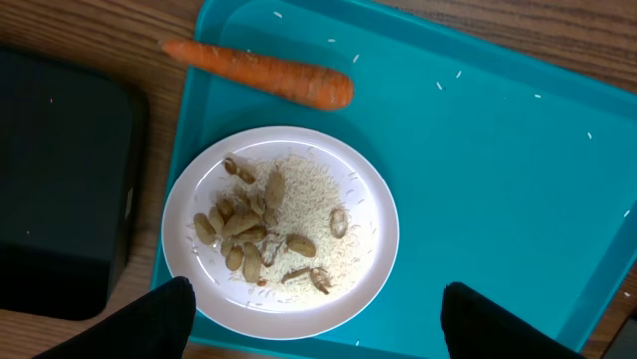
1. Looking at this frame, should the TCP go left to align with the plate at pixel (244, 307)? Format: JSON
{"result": true}
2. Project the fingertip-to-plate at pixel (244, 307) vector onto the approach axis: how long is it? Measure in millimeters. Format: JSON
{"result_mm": 137}
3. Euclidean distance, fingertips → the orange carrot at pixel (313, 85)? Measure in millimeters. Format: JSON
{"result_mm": 155}
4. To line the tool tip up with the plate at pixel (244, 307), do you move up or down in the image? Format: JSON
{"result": "down"}
